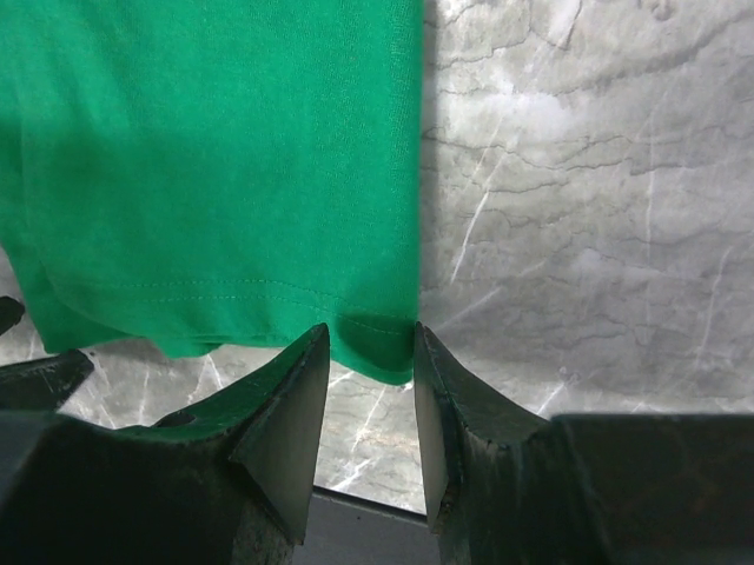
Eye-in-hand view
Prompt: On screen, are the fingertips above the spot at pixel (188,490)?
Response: yes

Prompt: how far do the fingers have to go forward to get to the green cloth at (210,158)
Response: 1.8 inches

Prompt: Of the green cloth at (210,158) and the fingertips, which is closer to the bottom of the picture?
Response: the fingertips

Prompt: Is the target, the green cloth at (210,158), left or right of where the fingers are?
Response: left

